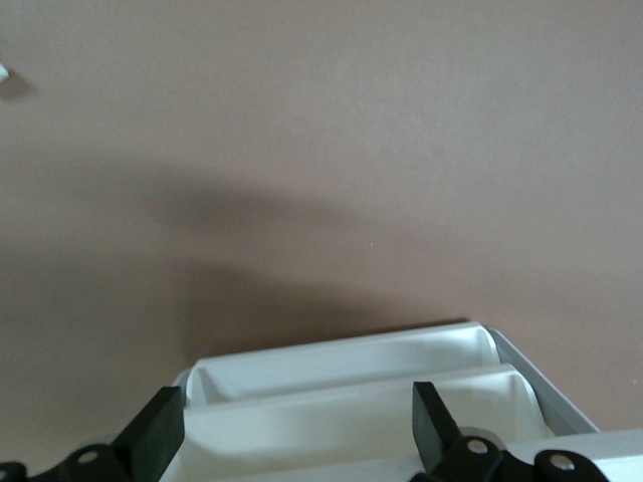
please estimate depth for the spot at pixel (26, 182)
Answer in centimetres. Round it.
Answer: 31 cm, roughly.
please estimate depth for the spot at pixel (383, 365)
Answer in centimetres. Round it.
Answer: 33 cm, roughly.
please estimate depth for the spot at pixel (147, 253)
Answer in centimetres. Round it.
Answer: 32 cm, roughly.
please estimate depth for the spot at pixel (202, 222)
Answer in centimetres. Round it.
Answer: 32 cm, roughly.
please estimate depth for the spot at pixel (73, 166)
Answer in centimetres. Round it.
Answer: 31 cm, roughly.
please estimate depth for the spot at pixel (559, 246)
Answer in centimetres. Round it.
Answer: 33 cm, roughly.
